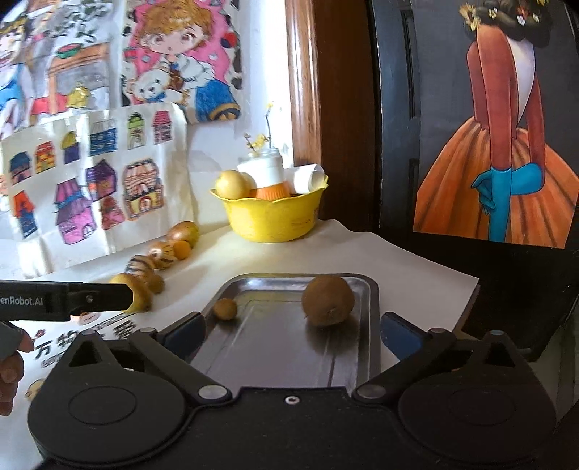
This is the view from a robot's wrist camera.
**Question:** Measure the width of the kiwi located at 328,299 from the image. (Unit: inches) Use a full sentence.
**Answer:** The width across the kiwi located at 328,299 works out to 2 inches.

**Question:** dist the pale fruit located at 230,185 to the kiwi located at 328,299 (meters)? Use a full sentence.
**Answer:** The Euclidean distance from the pale fruit located at 230,185 to the kiwi located at 328,299 measures 0.25 meters.

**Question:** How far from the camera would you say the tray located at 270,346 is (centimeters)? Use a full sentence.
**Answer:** Relative to the camera, the tray located at 270,346 sits at a depth of 27 centimeters.

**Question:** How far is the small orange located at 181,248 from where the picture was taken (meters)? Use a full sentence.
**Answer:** The camera is separated from the small orange located at 181,248 by 0.45 meters.

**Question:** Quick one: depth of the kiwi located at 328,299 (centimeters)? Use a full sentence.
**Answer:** From the viewpoint of this photo, the kiwi located at 328,299 is 26 centimeters away.

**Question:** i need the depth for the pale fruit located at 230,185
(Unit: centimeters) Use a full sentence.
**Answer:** The pale fruit located at 230,185 is at a depth of 42 centimeters.

